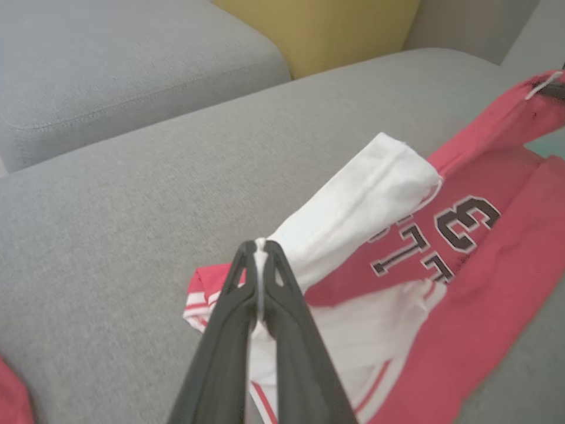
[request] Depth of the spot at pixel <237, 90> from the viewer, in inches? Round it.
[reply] 22 in
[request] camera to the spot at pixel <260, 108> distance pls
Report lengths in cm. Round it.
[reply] 39 cm
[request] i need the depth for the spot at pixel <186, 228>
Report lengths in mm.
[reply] 248 mm
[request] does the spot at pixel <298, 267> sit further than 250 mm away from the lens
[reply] no
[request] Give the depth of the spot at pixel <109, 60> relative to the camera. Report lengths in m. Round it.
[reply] 0.47 m
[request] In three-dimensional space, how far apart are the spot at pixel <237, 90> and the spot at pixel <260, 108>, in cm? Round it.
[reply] 20 cm
